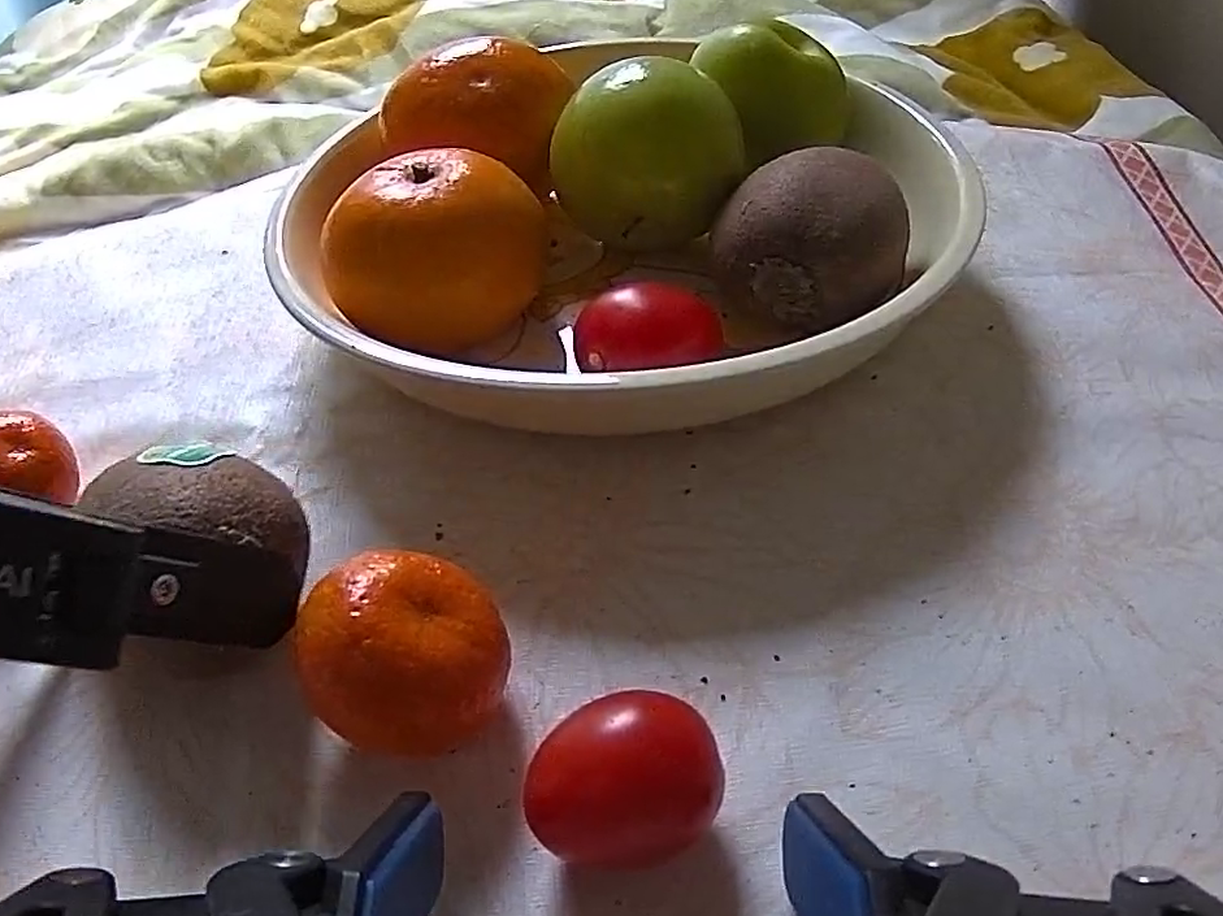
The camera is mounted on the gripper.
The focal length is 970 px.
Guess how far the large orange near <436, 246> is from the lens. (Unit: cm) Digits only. 22
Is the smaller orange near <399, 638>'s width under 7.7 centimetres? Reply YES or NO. YES.
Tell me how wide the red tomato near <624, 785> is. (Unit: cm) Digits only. 3
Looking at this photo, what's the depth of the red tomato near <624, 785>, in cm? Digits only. 15
